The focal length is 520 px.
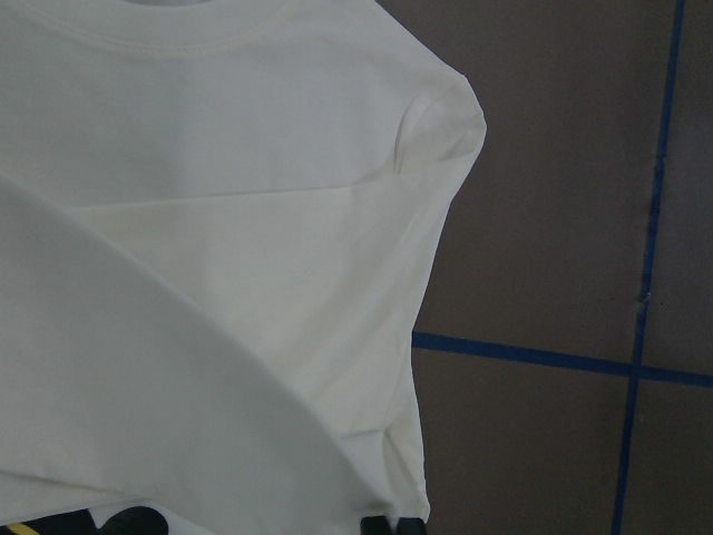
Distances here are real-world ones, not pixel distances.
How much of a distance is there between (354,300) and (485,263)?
99mm

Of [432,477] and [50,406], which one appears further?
[432,477]

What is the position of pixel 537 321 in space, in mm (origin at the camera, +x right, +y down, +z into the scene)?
(128, 36, 368)

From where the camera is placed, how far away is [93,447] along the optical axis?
246 millimetres

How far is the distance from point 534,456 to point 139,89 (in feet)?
1.116

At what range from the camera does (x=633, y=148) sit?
410 mm

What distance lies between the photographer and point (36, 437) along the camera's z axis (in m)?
0.240

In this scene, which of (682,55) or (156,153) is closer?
(156,153)

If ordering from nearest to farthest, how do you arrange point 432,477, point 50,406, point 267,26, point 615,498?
point 50,406, point 267,26, point 432,477, point 615,498

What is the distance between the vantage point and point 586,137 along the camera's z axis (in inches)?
15.33

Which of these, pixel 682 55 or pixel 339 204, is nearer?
pixel 339 204

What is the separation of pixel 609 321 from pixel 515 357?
9.5 cm

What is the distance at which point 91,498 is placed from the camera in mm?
248

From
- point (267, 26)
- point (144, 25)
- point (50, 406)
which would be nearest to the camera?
point (50, 406)

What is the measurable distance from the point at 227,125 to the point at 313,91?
0.182ft

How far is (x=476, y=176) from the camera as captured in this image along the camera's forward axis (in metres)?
0.349

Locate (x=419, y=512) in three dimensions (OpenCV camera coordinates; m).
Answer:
(0.039, 0.150, 0.322)

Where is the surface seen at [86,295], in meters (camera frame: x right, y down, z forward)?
(-0.129, 0.012, 0.246)

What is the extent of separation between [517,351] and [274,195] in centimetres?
19.8

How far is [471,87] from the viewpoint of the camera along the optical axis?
1.140 ft

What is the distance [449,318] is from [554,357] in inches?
3.73

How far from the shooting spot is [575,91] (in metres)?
0.385

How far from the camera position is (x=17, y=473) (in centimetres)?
23.6
